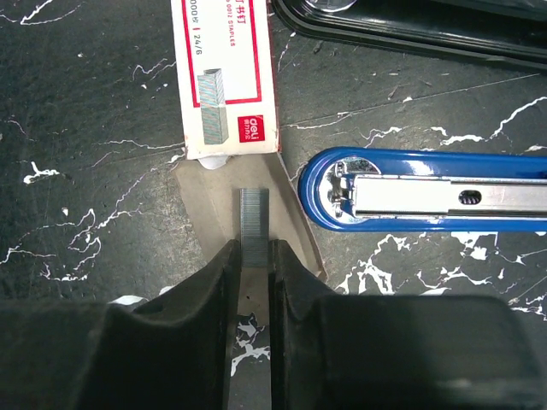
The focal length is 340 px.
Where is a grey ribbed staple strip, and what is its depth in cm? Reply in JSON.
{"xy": [253, 200], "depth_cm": 15.0}
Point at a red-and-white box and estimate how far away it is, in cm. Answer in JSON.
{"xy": [220, 34], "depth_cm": 12.6}
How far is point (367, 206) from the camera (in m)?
0.121
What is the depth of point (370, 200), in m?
0.120
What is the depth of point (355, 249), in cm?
15.5
